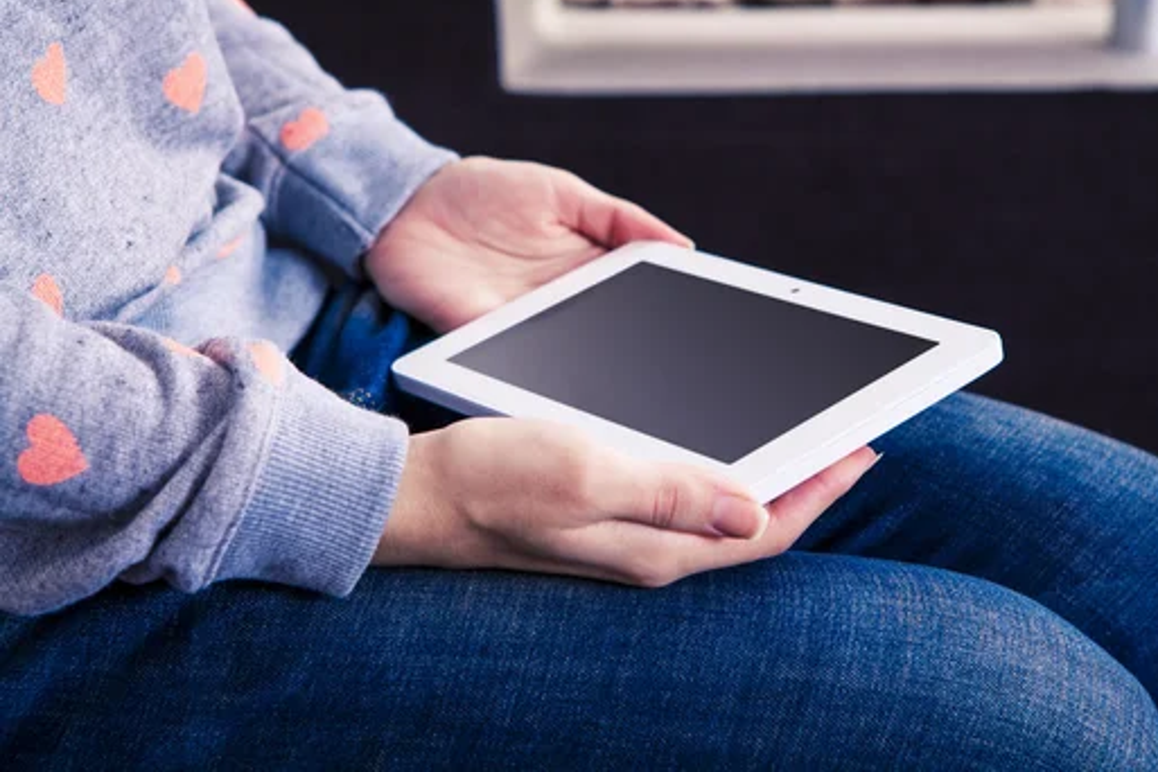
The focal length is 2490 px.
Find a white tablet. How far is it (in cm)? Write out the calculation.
Pixel: (703, 364)
Edges: (400, 360), (1001, 360)
Size in the image = 1001 − 400 = 601 px
Physical size ≈ 22.5 cm
Distance = focal length × physical size / size in the image = 2490 × 22.5 / 601 = 93.2 cm
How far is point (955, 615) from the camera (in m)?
0.867
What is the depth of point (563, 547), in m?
0.842
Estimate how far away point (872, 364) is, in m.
0.916
